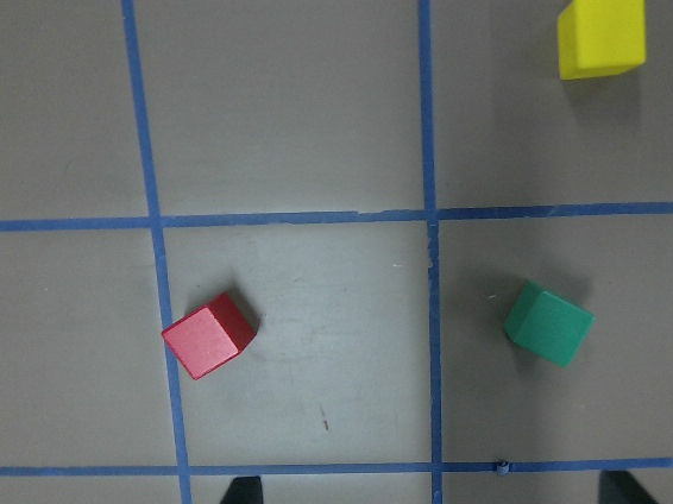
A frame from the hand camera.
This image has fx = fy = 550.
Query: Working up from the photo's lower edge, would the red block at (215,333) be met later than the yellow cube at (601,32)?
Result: no
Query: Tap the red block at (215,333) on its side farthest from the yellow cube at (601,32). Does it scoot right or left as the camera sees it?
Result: right
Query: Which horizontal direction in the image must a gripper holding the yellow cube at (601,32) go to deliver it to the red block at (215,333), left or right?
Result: left
